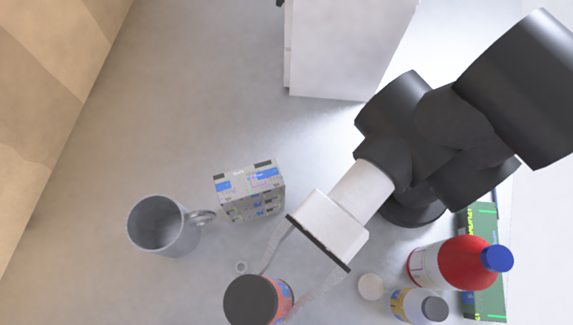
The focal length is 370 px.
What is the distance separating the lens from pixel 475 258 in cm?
42.1

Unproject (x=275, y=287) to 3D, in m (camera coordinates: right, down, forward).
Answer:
(-0.011, 0.124, 0.364)

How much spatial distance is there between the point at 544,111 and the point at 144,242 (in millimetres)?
516

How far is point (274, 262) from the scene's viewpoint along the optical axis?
23.45 inches

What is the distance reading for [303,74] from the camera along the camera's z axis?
62.3cm

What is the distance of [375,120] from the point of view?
0.42 meters

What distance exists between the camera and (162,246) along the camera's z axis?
59.7 cm

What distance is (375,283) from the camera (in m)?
0.55

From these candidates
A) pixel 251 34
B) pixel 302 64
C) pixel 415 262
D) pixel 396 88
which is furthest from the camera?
pixel 251 34

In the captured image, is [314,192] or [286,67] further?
[286,67]

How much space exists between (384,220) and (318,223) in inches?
9.95

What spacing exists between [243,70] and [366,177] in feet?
1.30

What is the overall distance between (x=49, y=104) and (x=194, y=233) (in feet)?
1.05

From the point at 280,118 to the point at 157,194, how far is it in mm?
268

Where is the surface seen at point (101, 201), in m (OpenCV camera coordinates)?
(-0.315, 0.066, 0.624)

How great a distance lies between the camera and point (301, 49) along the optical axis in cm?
55.8

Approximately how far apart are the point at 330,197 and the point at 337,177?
0.745 feet

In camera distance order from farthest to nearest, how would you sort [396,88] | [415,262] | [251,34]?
[251,34] > [415,262] > [396,88]

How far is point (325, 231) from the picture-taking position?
401 mm

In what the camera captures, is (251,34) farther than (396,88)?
Yes

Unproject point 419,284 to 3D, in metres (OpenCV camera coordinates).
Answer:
(0.208, 0.191, 0.573)

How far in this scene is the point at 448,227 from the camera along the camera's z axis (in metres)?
0.62
